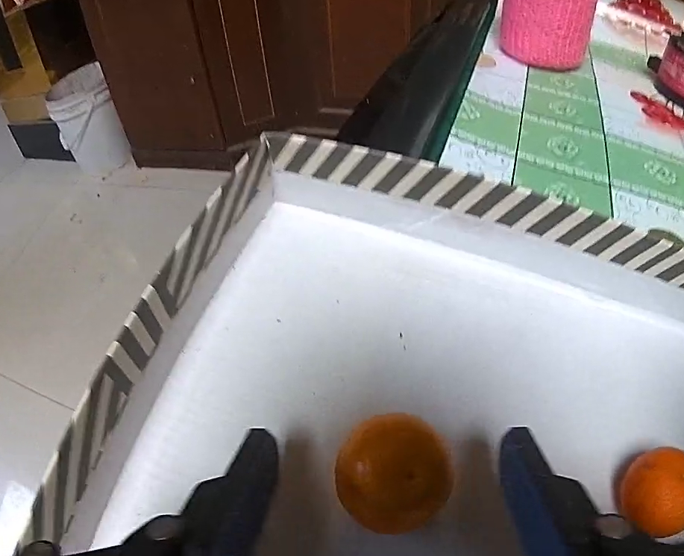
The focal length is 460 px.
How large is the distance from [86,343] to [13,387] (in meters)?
0.274

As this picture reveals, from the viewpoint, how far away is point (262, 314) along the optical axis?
166 mm

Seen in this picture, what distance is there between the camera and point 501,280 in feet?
0.577

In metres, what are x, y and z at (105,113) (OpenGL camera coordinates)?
(-0.839, 0.590, -1.397)

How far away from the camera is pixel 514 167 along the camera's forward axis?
0.238m

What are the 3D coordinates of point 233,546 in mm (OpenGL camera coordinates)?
(-23, -53, -79)

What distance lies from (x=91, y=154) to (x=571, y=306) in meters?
1.749

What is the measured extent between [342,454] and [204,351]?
68mm

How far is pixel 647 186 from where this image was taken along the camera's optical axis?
22.8 centimetres

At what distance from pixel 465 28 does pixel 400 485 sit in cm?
38.9

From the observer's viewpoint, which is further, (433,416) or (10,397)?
(10,397)

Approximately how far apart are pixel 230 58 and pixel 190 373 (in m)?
1.277

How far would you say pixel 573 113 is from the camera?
0.278 meters

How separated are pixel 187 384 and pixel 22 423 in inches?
45.99

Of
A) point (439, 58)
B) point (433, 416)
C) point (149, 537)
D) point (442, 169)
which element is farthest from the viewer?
point (439, 58)

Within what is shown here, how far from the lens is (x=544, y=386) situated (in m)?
0.147

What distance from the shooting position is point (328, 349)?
0.158 meters

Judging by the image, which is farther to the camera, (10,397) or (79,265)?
(79,265)

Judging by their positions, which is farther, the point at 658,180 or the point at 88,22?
the point at 88,22

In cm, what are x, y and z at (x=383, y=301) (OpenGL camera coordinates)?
(1.5, -0.9, -17.0)

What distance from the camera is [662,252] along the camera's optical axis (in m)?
0.148

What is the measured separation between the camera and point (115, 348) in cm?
11.6

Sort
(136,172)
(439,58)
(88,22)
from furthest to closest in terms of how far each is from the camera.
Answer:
(136,172) > (88,22) > (439,58)
